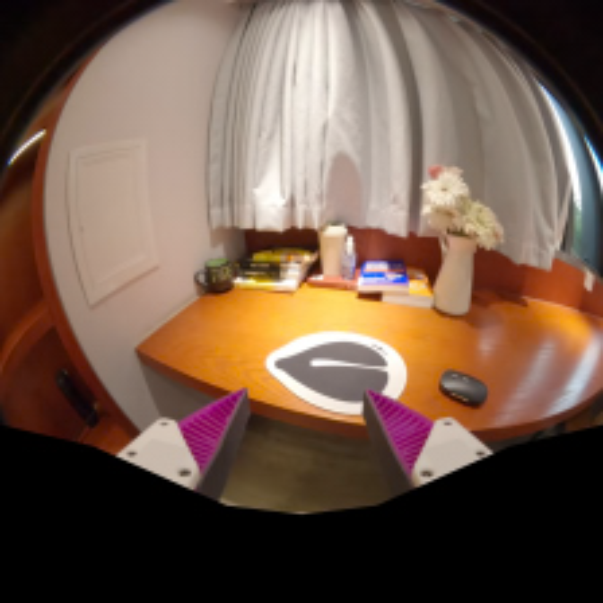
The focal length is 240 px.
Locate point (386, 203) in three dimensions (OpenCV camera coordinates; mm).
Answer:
(254, -294, 636)

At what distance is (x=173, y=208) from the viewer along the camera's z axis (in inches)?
21.72

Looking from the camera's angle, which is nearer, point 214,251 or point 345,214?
point 345,214

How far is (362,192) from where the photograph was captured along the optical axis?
2.156ft

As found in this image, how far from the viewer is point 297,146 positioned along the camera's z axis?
21.50 inches

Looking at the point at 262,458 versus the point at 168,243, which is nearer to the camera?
the point at 168,243

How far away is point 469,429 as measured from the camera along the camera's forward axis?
10.20 inches

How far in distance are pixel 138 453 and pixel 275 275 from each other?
0.700 meters

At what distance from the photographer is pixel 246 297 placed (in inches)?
27.79

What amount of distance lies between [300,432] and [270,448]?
0.602 feet

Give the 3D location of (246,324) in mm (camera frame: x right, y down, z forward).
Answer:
(-139, 59, 575)

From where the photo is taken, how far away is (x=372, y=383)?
38.2 cm

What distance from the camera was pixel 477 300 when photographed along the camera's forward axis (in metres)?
0.624

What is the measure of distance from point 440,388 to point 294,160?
647 millimetres

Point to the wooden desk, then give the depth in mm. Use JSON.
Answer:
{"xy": [230, 345], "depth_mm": 499}

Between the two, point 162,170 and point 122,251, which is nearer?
point 122,251

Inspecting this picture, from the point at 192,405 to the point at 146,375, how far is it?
0.244 m

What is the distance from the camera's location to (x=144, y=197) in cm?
44.1
